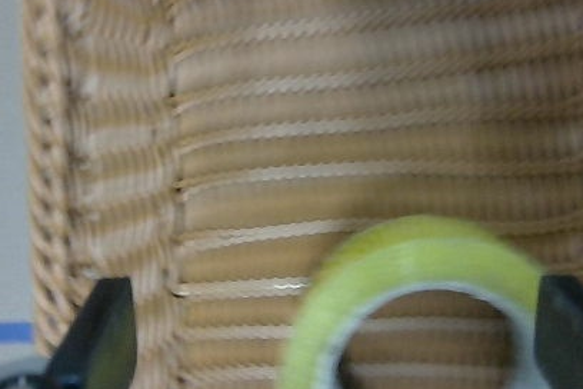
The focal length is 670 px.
Lining my fingers up with the tape takes a sideways move of 2.8 cm right.
